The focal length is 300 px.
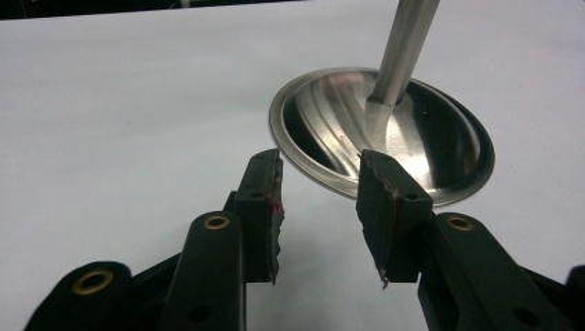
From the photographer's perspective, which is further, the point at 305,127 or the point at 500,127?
the point at 500,127

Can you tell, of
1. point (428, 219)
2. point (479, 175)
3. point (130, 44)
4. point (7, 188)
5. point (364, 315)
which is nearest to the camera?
point (428, 219)

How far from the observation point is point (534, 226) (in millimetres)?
153

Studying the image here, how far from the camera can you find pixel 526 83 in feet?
0.871

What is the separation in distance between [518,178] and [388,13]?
0.919 feet

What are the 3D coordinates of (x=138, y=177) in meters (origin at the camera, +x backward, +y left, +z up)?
(-0.158, 0.081, -0.006)

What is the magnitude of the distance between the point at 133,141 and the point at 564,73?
0.379m

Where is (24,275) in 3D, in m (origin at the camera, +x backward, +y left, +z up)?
(-0.118, 0.107, -0.043)

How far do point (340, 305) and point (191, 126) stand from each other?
0.136m

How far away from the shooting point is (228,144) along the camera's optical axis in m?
0.181

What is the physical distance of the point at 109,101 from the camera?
203 mm

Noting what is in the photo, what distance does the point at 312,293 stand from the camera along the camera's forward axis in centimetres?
12.1

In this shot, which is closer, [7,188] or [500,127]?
[7,188]

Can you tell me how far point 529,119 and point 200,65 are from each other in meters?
0.259

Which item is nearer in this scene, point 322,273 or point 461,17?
point 322,273

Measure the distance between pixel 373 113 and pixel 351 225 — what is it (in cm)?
8.2

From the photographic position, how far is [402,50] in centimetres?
16.4

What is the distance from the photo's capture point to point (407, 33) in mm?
158

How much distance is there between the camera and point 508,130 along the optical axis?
0.212m

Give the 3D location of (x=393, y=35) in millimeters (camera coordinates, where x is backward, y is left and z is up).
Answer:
(-163, -55, 72)

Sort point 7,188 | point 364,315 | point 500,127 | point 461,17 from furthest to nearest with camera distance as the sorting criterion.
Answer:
1. point 461,17
2. point 500,127
3. point 7,188
4. point 364,315

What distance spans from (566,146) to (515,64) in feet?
0.424

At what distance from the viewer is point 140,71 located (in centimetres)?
23.3
